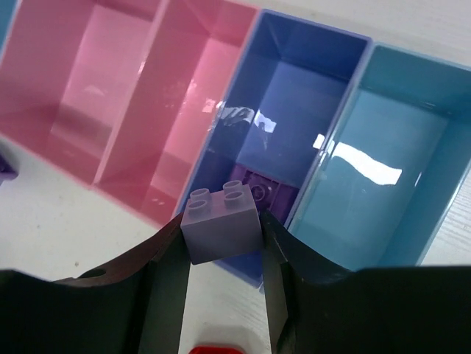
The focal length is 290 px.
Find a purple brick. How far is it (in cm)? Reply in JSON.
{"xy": [221, 228], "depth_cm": 11.8}
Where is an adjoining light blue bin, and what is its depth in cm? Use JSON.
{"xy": [386, 181], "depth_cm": 22.7}
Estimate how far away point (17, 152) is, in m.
0.35
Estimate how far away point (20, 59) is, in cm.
27.6
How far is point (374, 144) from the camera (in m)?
0.23
